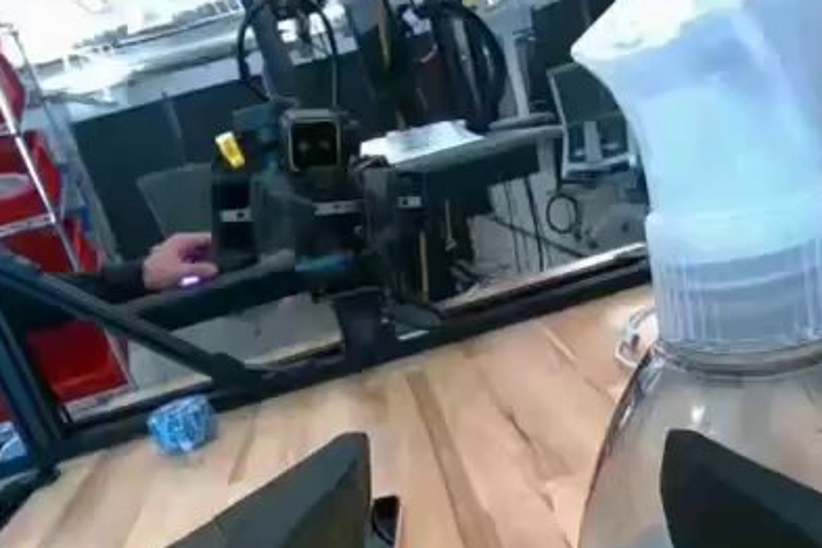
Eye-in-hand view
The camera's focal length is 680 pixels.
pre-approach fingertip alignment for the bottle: 5 centimeters to the right, 1 centimeter up
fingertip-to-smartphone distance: 37 centimeters
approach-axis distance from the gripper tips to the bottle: 2 centimeters
